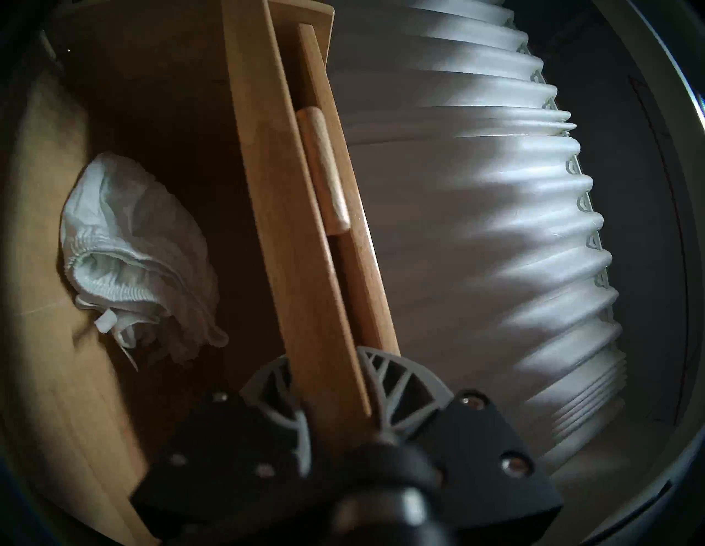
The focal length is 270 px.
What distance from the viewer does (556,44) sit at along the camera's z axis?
1.346 metres

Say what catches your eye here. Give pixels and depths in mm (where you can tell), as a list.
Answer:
- pants (133,259): 168 mm
- door (301,237)

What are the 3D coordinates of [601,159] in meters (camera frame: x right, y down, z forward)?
(1.578, -0.697, 1.359)

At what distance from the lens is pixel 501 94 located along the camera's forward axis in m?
1.291

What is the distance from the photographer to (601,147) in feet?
4.396

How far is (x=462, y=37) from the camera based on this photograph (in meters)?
1.272

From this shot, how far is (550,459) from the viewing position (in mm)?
1231

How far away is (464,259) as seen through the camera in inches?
46.76

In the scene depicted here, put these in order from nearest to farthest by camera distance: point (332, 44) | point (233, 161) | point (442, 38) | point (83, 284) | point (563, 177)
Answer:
point (83, 284) → point (233, 161) → point (332, 44) → point (442, 38) → point (563, 177)

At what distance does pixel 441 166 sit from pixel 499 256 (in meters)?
0.511

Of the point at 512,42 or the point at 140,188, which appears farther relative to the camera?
the point at 512,42

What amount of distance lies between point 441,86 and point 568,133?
919 millimetres

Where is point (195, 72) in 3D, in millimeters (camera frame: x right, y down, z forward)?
(-138, -179, 207)

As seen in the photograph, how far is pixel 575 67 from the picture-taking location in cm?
130.9

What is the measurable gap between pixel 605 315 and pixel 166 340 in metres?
2.164

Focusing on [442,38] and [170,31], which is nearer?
[170,31]

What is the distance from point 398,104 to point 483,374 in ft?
4.173

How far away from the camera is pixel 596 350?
1.336 m
